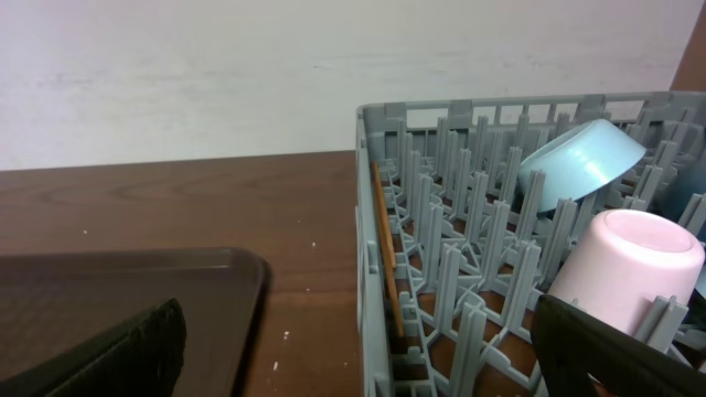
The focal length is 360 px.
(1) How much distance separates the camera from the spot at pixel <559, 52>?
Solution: It's roughly 56.1 cm from the lens.
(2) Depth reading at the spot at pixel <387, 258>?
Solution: The camera is 33.3 cm from the spot at pixel <387, 258>.
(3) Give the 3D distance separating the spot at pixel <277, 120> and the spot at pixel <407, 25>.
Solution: ~25.2 cm
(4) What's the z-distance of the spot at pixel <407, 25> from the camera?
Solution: It's 53.3 cm away.
